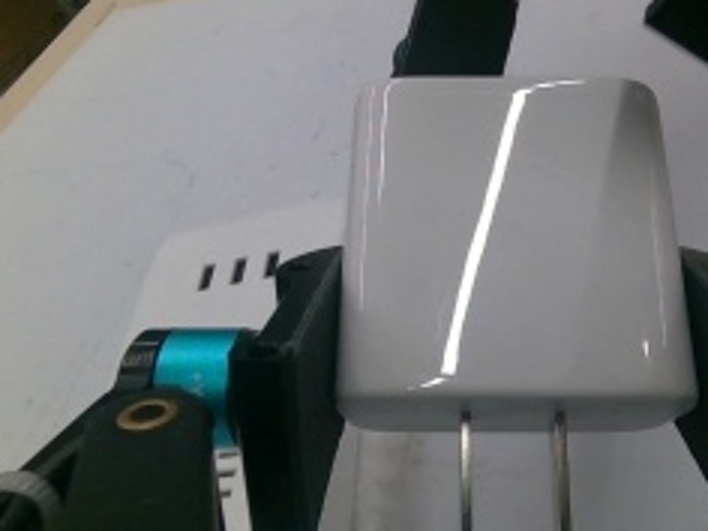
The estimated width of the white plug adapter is 4.7 cm.
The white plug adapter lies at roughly 8.9 cm from the camera.
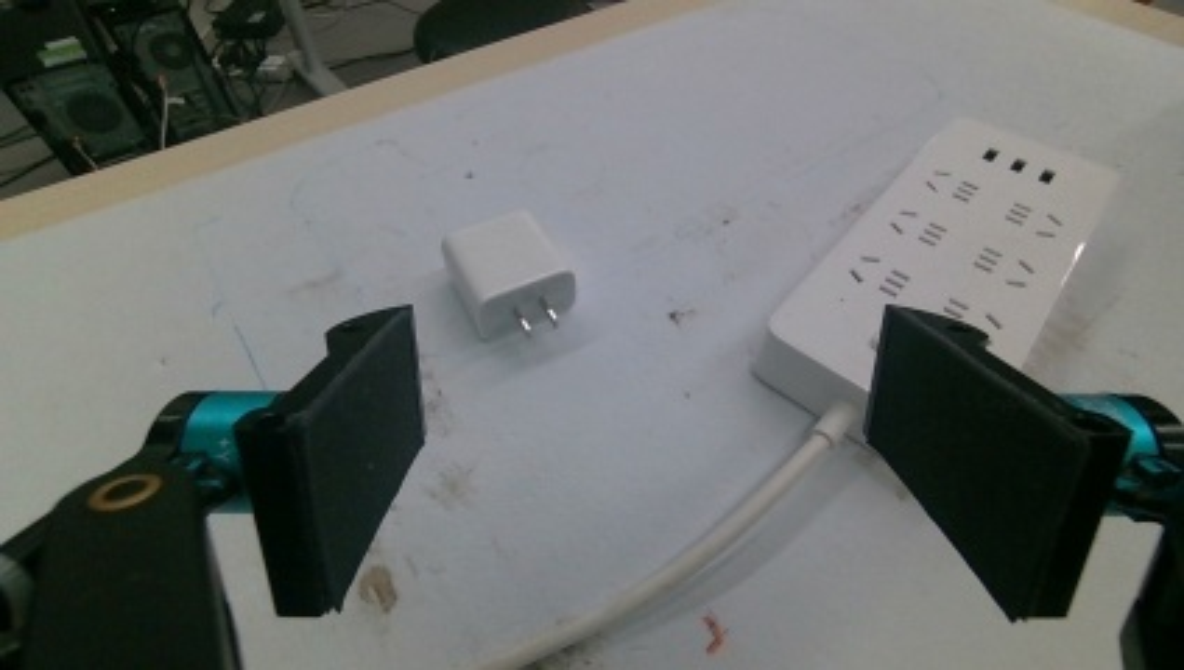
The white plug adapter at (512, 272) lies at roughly 26.6 cm from the camera.
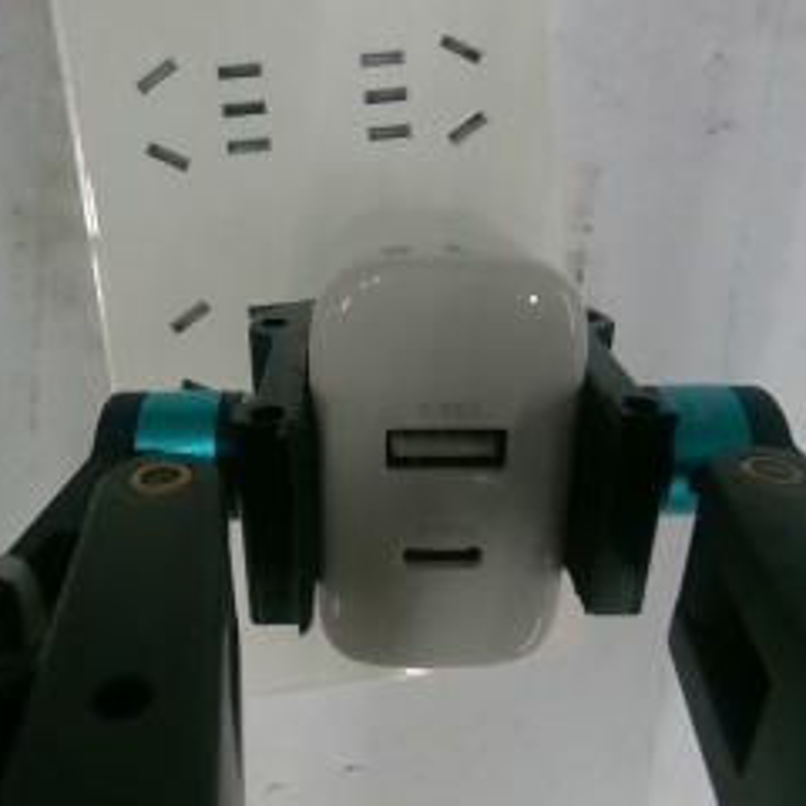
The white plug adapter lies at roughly 8.7 cm from the camera.
